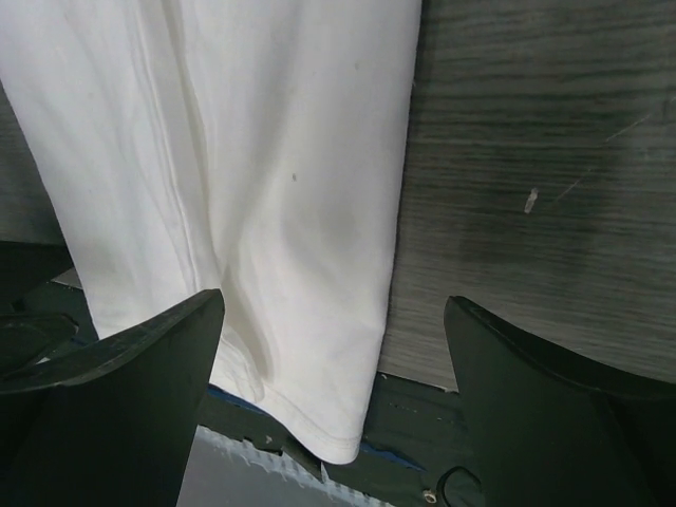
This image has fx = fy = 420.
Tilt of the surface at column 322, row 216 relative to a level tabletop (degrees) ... 3
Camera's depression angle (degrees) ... 50
